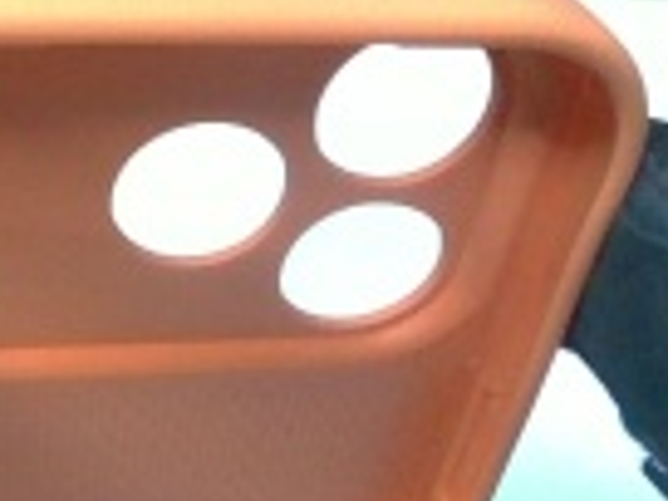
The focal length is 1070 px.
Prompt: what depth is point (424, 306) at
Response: 10.3cm from the camera.

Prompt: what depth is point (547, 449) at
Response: 30.8cm from the camera.

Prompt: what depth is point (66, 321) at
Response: 9.4cm from the camera.

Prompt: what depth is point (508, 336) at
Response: 10.3cm from the camera.

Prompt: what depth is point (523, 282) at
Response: 10.1cm from the camera.

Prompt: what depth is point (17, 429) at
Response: 9.7cm from the camera.

